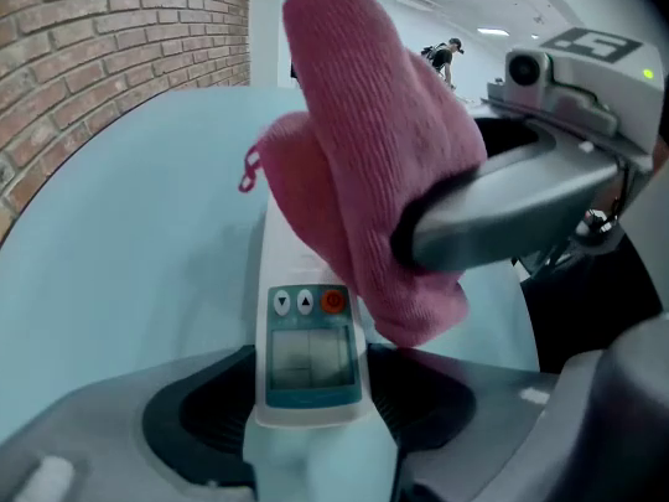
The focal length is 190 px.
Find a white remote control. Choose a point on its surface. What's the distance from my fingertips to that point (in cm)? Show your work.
Where the fingertips would meet: pixel (324, 340), depth ~ 11.0 cm
White remote control: pixel (307, 346), depth ~ 6.6 cm
Forward = object depth - fingertip depth = 6.6 - 11.0 = -4.4 cm
Right of the fingertips ~ -1.0 cm
Down from the fingertips ~ -1.9 cm
Straight-line distance = sqrt(forward**2 + right**2 + down**2) = sqrt((-4.4)**2 + (-1.0)**2 + (-1.9)**2) = 4.9 cm
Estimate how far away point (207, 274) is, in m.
0.118
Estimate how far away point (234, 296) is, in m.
0.113
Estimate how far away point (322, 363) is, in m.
0.063
